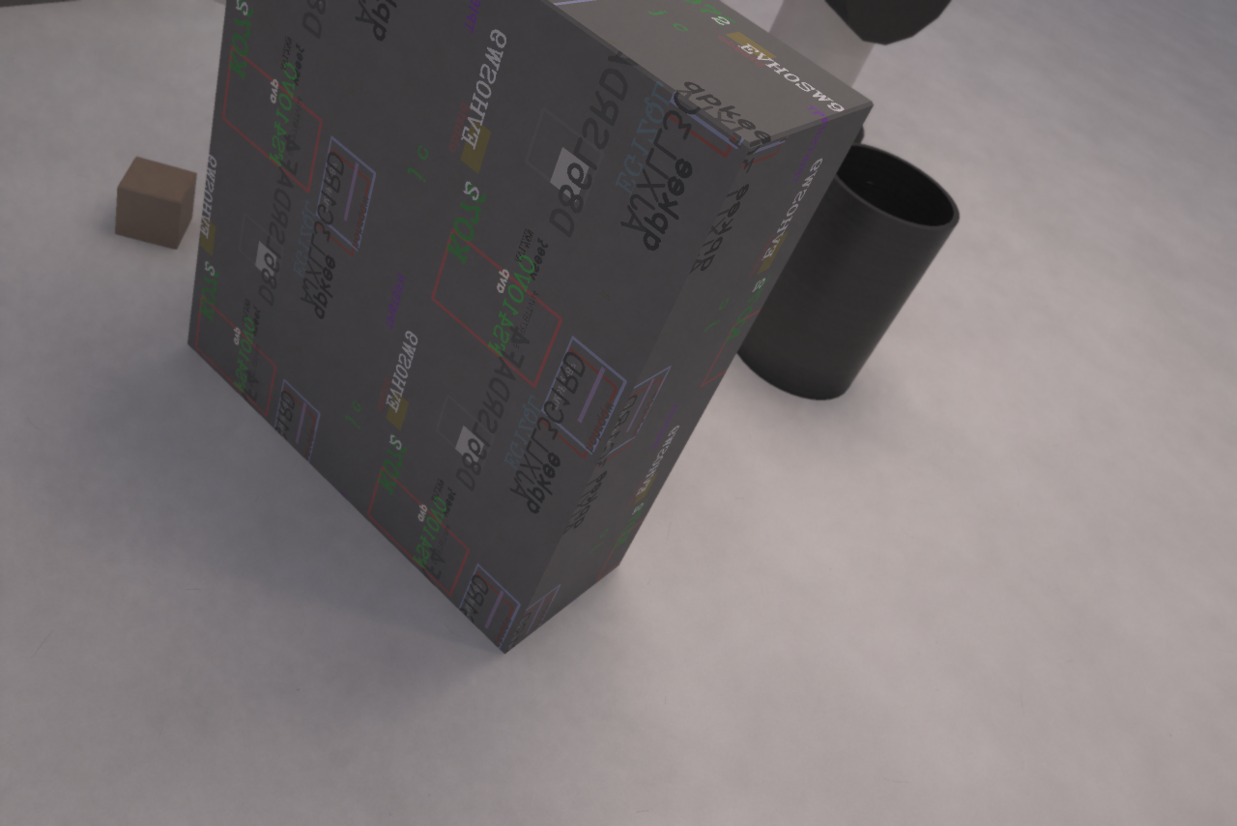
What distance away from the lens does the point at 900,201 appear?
1.693 feet

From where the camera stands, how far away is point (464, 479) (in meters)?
0.333

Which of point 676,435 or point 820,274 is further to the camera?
point 820,274

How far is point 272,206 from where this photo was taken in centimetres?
34.2

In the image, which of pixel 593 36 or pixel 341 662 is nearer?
pixel 593 36

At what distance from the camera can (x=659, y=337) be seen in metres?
0.266

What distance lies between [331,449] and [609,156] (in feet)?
0.558

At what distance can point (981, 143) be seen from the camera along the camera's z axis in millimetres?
876

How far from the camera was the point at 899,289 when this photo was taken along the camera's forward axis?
0.485m

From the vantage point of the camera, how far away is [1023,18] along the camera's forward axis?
4.034 ft

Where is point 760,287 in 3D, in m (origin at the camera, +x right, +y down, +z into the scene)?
(0.041, -0.036, 0.306)

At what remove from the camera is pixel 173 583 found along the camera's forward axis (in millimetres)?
331

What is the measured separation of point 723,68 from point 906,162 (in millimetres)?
276

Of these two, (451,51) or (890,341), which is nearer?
(451,51)

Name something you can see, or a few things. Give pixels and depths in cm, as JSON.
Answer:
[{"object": "box", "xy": [501, 259], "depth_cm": 28.9}, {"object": "block", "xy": [155, 202], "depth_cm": 42.6}]

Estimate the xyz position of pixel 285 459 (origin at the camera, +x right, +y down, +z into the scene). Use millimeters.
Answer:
(-120, 17, 382)

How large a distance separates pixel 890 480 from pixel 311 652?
0.283m

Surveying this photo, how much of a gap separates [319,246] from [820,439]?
26.3 centimetres
